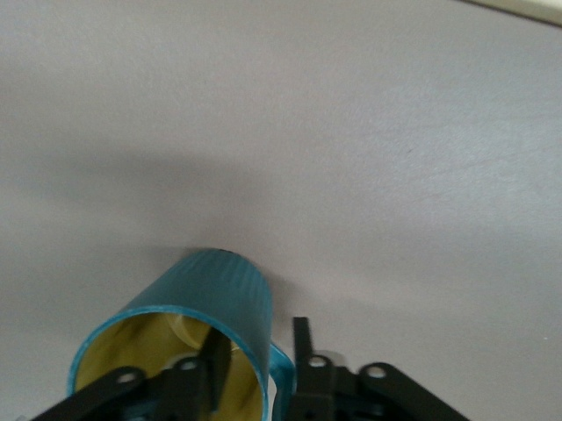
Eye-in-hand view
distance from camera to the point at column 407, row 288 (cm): 22.3
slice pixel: Slice not visible.
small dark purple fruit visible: No.
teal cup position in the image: column 215, row 299
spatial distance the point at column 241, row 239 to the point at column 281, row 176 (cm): 4.8
